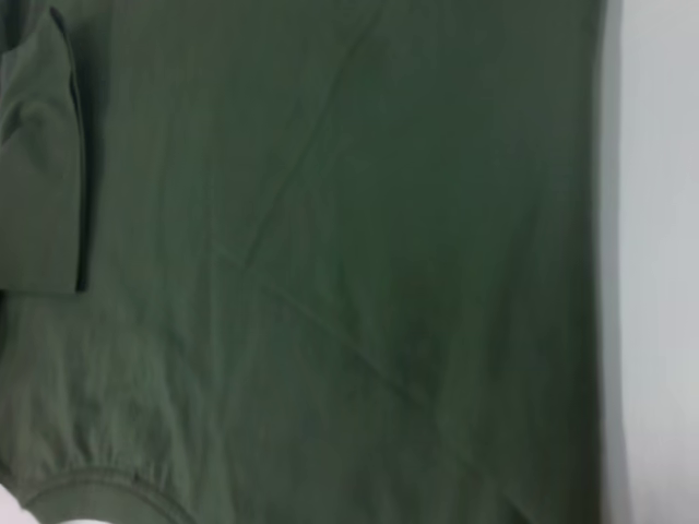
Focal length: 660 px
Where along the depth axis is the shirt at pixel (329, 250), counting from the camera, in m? Its depth is about 0.286 m.
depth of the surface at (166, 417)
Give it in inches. Looks like 13.3 in.
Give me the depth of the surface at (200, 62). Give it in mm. 364 mm or so.
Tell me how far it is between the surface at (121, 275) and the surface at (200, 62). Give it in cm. Somewhere around 12.8 cm.
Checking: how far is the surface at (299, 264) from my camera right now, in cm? Its depth is about 29.6 cm.
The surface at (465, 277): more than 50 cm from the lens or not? No
